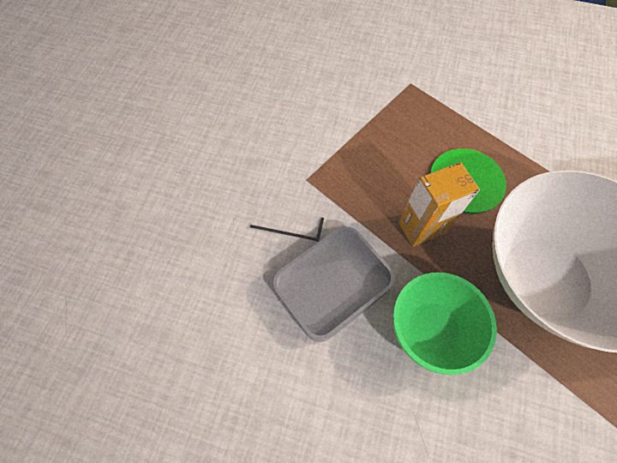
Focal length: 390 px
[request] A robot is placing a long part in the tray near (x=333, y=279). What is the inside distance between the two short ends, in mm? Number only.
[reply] 103
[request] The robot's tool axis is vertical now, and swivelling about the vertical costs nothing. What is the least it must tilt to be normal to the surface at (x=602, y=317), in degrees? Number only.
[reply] 56
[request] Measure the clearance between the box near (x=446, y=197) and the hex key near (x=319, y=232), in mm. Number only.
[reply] 85
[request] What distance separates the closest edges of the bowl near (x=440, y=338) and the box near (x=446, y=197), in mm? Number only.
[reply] 43
